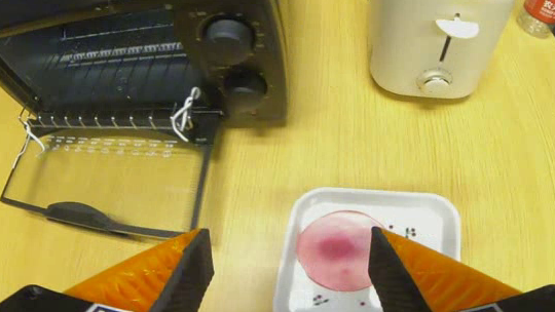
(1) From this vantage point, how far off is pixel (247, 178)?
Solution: 32.2 cm.
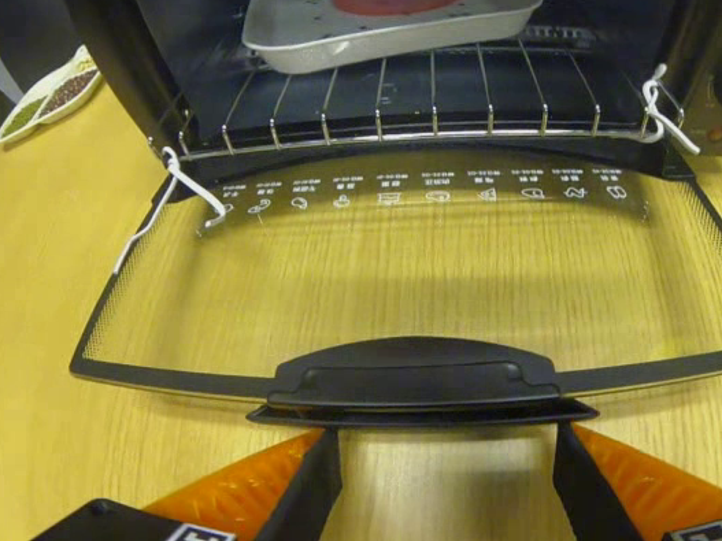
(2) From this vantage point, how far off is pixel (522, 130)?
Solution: 18.3 cm.
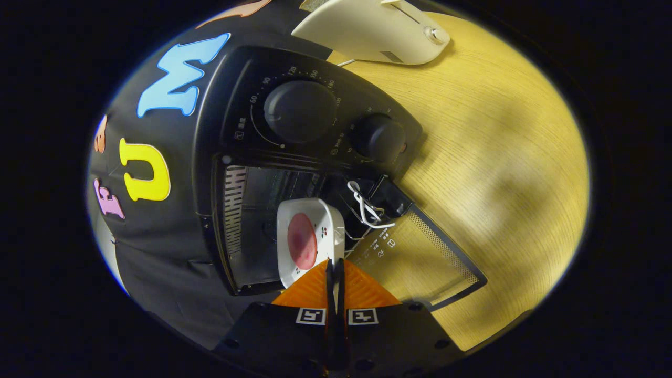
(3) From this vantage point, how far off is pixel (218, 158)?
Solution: 7.5 cm.
